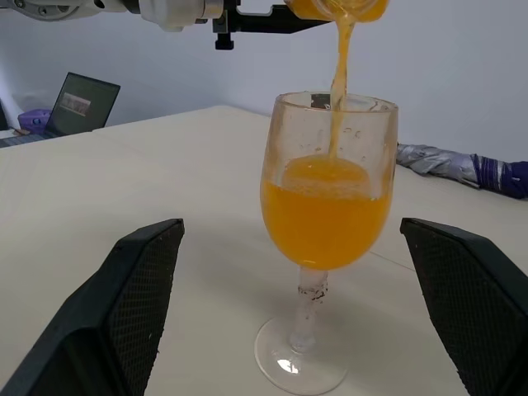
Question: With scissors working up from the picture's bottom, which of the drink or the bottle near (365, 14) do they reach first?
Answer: the drink

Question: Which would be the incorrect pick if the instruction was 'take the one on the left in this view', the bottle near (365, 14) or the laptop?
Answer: the bottle

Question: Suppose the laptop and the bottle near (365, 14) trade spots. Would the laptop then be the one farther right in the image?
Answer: yes

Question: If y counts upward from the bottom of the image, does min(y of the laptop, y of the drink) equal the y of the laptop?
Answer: no

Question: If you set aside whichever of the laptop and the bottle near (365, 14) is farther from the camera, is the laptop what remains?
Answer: no

